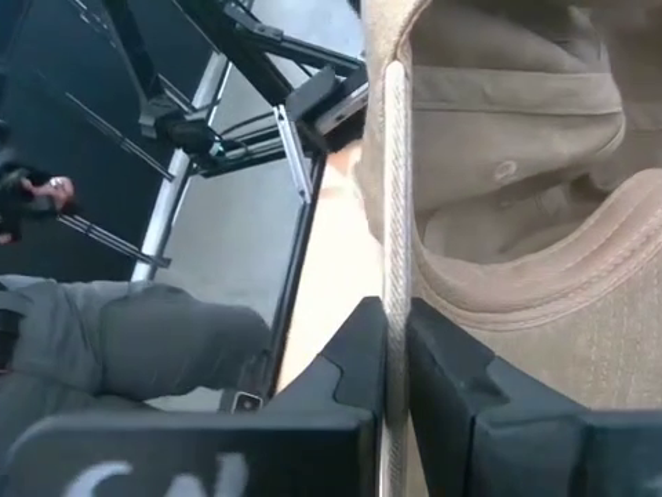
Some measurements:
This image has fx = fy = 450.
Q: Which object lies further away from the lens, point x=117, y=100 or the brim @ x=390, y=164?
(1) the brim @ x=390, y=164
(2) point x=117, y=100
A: 2
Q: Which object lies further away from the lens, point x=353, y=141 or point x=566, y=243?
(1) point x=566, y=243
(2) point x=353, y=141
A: 2
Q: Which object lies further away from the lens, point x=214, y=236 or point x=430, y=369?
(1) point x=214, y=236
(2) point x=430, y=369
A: 1
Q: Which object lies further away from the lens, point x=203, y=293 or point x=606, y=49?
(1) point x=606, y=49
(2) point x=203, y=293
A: 2
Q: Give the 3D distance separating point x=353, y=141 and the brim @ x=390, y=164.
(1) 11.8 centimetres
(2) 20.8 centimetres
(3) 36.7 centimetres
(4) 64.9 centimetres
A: 4
